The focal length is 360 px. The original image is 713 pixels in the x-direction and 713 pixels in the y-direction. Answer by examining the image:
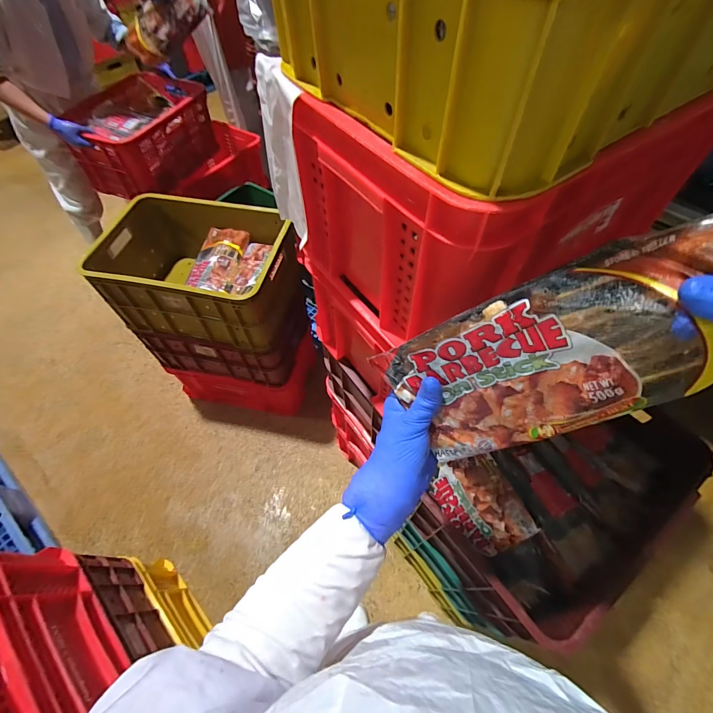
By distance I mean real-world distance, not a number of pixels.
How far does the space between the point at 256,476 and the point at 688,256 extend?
1.419m

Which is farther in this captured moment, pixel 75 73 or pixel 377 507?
pixel 75 73

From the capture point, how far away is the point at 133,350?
5.590 ft

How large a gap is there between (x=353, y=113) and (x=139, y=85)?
1726 mm

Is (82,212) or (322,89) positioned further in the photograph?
(82,212)

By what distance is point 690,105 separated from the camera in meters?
0.357

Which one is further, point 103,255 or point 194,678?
point 103,255

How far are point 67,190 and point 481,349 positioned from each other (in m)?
2.026

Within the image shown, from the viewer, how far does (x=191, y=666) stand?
260 millimetres

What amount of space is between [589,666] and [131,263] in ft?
6.084

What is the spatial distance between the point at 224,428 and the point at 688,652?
1716 mm

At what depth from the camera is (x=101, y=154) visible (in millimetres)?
1354

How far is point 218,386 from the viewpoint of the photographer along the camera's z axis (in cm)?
146.3

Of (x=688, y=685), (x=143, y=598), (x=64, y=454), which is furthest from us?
(x=64, y=454)

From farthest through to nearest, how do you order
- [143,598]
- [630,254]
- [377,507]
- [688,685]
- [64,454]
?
1. [64,454]
2. [688,685]
3. [143,598]
4. [377,507]
5. [630,254]

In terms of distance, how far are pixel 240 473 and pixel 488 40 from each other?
4.757 feet

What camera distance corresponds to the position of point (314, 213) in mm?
529

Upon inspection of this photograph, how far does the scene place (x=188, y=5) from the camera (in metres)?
1.209

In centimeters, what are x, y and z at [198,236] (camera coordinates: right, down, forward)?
(-54.1, -41.2, 124.8)

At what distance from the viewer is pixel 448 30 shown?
23.4 centimetres

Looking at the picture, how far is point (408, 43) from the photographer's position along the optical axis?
25.9cm

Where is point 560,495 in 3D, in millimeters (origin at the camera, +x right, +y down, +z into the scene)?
(393, 268, 701)

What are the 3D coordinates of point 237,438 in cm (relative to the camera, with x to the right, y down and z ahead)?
(-48.5, 33.4, 147.7)
